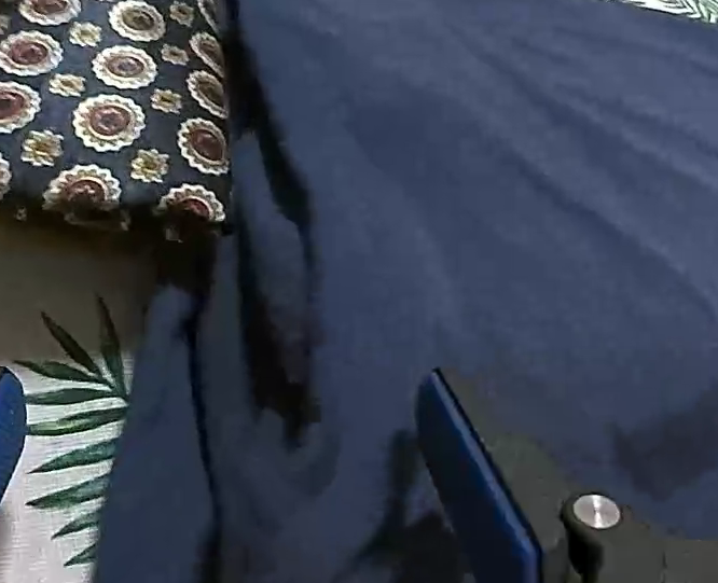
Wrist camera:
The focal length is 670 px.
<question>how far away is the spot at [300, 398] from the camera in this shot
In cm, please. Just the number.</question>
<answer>12.9</answer>
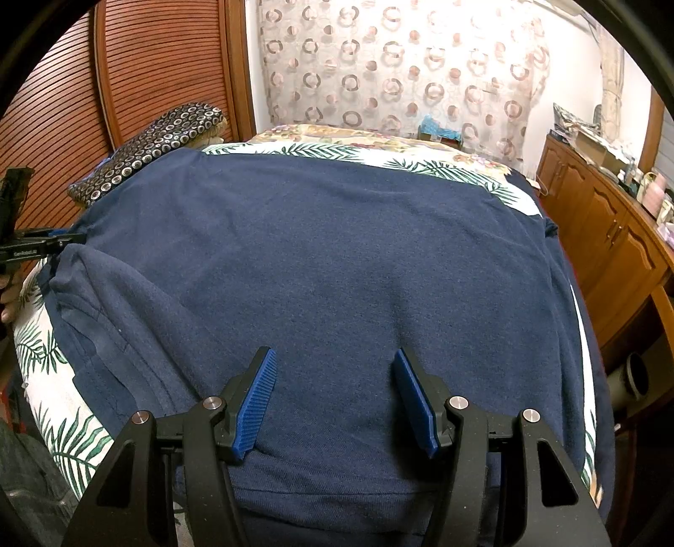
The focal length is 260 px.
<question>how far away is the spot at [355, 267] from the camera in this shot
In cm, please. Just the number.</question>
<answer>14.8</answer>
